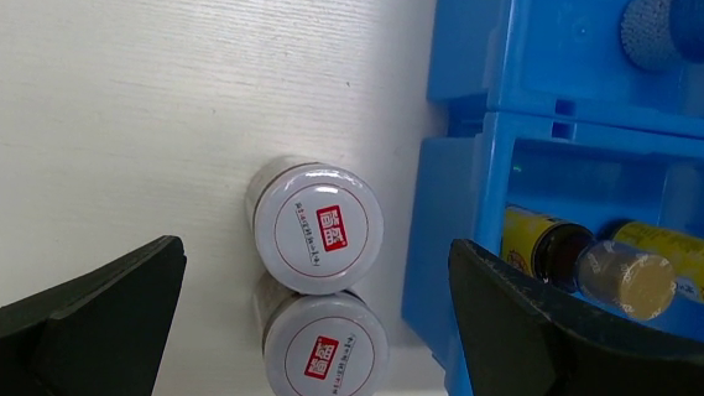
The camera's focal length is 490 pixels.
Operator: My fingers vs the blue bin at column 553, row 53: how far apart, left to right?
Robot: About 16.1 cm right.
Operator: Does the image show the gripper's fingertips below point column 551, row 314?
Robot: No.
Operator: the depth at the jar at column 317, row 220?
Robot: It's 22.3 cm away.
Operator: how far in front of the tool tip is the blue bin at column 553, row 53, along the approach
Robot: 21.2 cm more.
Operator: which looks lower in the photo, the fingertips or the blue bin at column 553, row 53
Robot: The fingertips are lower in the photo.
